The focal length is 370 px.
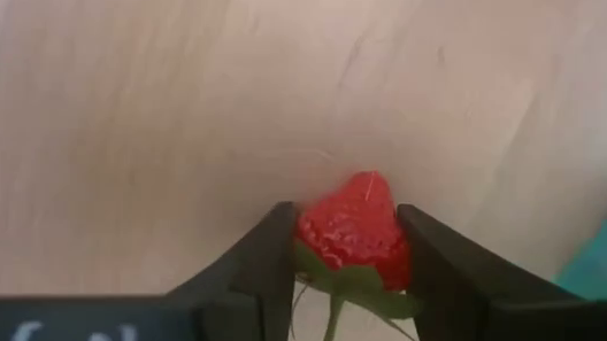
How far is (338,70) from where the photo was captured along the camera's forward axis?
96 mm

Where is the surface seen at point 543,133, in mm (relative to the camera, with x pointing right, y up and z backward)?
(74, 11, -114)

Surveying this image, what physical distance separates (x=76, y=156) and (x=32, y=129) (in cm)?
1.1

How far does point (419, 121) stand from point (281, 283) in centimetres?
5.8

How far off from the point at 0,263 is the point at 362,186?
0.305 feet

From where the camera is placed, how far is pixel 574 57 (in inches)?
4.31

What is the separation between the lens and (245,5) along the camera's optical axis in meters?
0.09

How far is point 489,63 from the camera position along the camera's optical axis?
104 mm

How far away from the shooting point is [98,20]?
0.08 metres

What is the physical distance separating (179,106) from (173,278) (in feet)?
0.15

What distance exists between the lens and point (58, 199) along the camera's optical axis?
91mm

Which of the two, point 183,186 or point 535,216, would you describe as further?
point 535,216

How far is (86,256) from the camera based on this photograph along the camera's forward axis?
96 mm

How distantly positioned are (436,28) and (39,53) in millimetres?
97

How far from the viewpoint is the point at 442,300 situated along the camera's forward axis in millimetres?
72

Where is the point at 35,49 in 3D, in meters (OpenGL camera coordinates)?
(-0.060, 0.027, -0.082)

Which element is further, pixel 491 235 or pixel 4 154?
pixel 491 235

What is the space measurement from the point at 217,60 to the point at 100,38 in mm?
26

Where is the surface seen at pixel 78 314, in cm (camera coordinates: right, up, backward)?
(-2.1, -1.3, -3.5)

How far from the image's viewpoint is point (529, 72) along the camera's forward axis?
108 mm
